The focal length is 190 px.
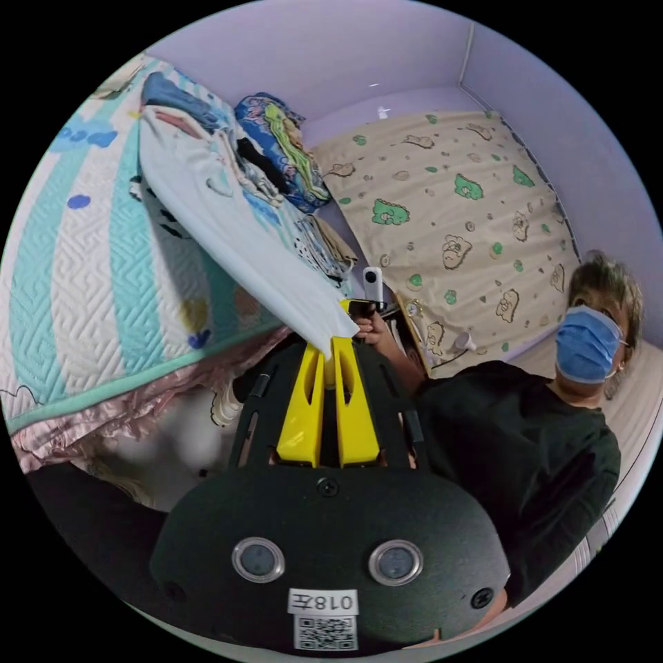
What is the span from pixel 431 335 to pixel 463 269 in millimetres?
557

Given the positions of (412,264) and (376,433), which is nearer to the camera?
(376,433)

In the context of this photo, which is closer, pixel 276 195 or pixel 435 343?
pixel 276 195

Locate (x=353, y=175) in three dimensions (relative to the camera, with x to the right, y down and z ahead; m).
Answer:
(0.152, -1.248, 1.193)

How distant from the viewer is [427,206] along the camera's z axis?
113.6 centimetres

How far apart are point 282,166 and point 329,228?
49.3cm

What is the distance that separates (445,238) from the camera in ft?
3.83

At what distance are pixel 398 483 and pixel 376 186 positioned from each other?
164.2 cm

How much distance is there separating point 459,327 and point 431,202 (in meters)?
0.95

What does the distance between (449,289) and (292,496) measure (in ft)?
5.03

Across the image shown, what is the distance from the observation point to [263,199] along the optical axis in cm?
70.2

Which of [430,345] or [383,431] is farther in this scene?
[430,345]

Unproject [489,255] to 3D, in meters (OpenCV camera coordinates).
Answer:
(1.166, -0.612, 1.096)

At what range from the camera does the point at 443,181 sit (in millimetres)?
1040

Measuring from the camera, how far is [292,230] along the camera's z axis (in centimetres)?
92.3

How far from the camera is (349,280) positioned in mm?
1443

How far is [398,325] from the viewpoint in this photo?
1087 mm

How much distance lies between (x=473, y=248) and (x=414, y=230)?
46.8 centimetres

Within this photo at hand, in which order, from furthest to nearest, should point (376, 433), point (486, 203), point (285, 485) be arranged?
point (486, 203)
point (376, 433)
point (285, 485)

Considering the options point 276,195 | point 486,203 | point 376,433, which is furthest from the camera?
point 486,203

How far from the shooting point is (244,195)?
54.4 cm

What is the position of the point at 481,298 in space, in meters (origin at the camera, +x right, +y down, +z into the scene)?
(1.113, -0.288, 1.191)

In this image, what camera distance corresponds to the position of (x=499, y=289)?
1.14m
